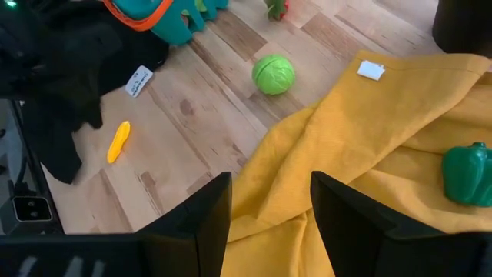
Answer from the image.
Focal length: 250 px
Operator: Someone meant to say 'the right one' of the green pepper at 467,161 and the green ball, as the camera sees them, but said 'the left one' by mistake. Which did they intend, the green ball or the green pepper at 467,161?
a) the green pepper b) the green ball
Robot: a)
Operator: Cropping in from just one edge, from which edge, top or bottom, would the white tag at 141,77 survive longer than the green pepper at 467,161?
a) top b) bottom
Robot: b)
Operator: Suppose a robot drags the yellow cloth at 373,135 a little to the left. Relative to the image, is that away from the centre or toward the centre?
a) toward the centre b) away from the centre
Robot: a)
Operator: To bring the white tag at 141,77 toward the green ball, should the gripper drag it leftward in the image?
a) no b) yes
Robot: a)
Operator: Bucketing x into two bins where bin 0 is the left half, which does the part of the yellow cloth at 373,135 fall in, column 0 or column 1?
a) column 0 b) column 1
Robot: b)
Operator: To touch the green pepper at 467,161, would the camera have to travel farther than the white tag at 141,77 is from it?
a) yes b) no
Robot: b)
